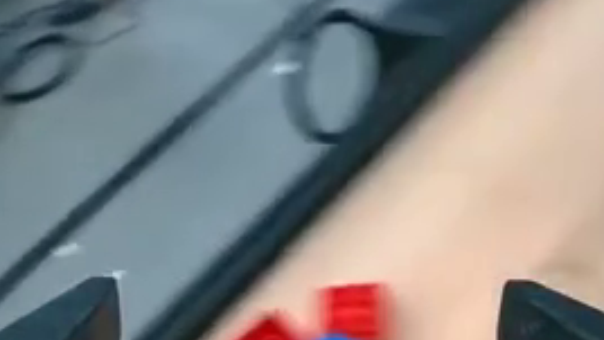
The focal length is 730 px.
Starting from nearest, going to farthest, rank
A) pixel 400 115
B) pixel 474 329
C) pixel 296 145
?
pixel 474 329
pixel 400 115
pixel 296 145

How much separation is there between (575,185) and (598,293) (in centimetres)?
6.6

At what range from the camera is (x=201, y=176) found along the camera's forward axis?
5.777 ft

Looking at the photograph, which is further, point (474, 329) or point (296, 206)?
point (296, 206)

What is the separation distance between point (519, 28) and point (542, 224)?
0.157 meters

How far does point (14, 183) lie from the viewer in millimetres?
1936

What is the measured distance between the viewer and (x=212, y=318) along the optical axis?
0.376 meters

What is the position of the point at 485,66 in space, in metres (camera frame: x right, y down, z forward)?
(0.111, -0.063, 0.459)

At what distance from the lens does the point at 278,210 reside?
40.0 cm

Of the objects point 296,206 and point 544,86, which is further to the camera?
point 544,86

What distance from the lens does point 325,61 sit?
6.290ft

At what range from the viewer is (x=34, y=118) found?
2125 millimetres

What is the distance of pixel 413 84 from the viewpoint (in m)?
0.441

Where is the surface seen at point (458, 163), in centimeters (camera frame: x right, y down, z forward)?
(8.5, -0.3, 41.2)

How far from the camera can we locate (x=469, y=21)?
46.5 cm

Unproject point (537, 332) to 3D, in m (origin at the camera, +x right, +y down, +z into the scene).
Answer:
(0.030, 0.021, 0.097)

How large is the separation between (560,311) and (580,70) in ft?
1.225

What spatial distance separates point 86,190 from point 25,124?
427mm

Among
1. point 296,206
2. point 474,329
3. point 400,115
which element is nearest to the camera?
point 474,329

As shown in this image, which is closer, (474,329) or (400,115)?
(474,329)

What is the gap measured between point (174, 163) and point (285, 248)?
4.771 ft

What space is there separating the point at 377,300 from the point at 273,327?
50 millimetres

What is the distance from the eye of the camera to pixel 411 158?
1.391ft
